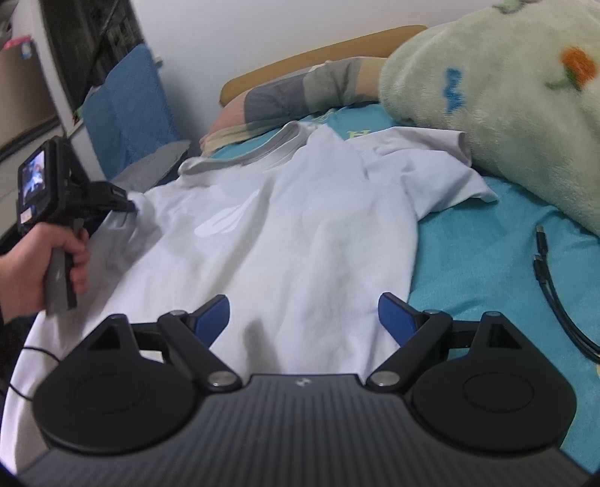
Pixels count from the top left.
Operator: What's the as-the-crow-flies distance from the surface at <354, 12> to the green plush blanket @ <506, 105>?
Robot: Approximately 93.7 cm
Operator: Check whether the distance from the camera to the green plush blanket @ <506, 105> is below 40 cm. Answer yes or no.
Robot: Yes
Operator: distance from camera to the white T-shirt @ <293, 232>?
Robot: Approximately 24.9 cm
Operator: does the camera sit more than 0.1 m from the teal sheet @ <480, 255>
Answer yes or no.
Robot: Yes
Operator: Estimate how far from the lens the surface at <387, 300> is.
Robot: Approximately 12.5 cm
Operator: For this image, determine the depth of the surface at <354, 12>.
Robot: Approximately 78.9 cm
